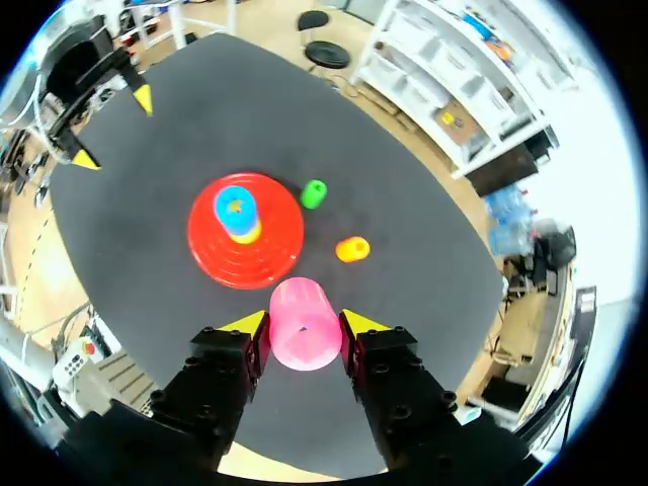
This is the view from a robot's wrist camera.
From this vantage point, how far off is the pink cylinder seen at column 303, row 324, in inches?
Approximately 3.2in.
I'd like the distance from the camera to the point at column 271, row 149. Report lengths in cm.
Somewhere near 34.1cm.
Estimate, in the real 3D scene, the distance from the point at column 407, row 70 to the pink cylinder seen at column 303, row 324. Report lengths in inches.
My estimate is 65.4in.
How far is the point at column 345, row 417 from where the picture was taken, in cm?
Its depth is about 27.9cm.
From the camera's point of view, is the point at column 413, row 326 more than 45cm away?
No.
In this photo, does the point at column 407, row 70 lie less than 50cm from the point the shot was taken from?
No.
